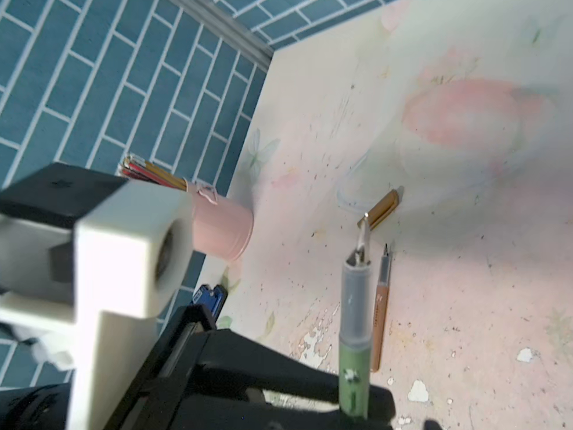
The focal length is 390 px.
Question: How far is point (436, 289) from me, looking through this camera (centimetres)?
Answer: roughly 35.4 cm

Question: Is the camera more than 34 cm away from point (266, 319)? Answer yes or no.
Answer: yes

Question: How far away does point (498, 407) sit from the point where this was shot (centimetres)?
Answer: roughly 28.3 cm

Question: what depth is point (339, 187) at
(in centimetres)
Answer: roughly 50.6 cm

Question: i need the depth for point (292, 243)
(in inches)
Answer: roughly 21.5 in

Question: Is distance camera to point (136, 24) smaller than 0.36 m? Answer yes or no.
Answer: no

